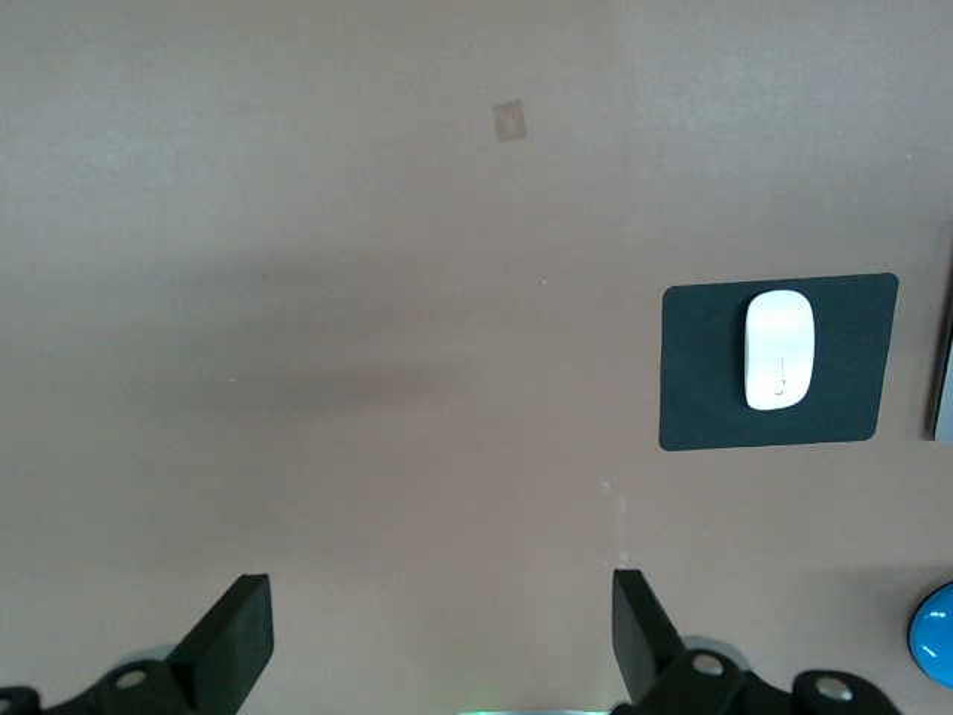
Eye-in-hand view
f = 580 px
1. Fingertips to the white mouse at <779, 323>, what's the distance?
43.8 centimeters
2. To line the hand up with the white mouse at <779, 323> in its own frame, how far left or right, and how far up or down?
right by 26.8 centimeters, up by 6.7 centimeters
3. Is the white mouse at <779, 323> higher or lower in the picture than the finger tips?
higher
